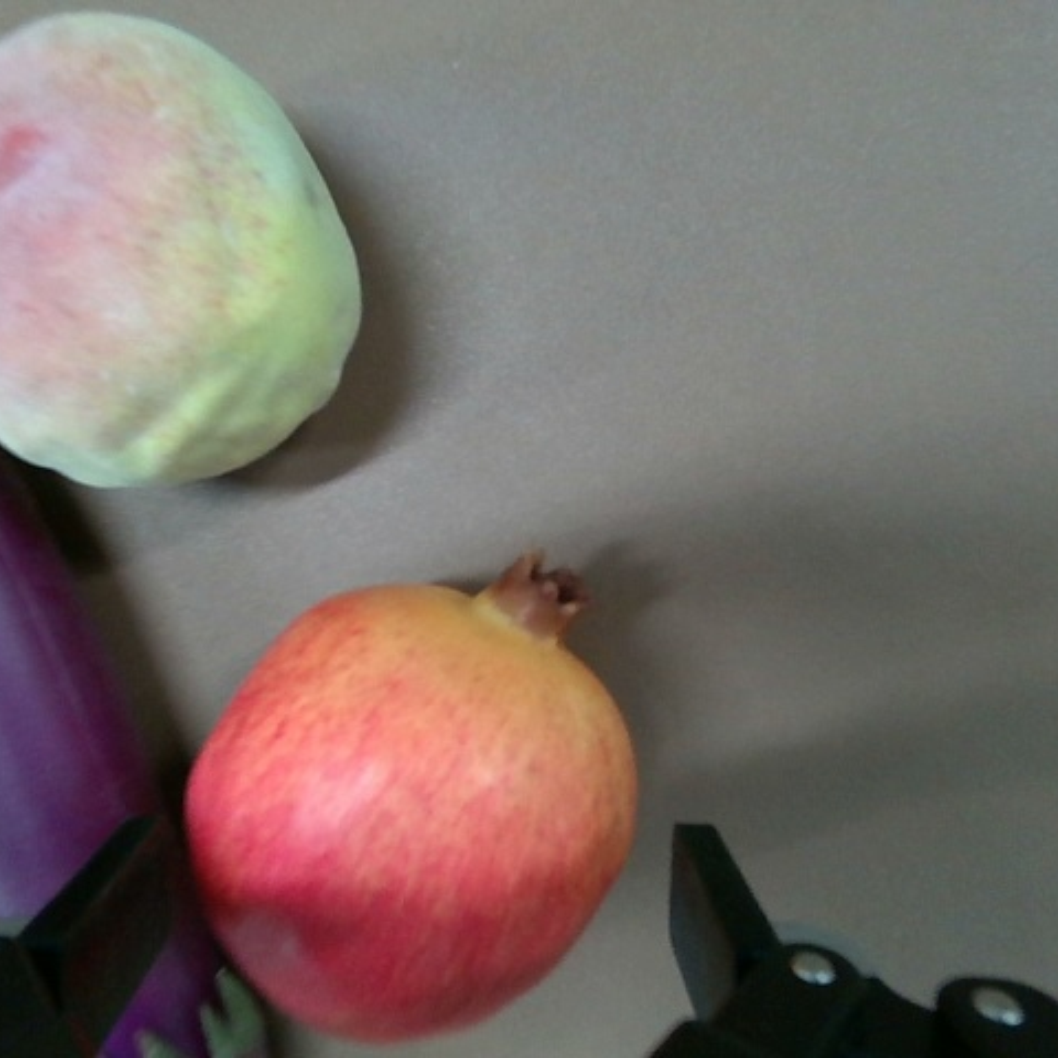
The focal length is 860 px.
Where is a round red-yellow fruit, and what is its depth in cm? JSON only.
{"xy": [413, 803], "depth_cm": 12.8}
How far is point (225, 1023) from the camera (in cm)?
17.8
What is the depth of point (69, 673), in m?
0.17
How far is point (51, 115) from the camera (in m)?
0.13
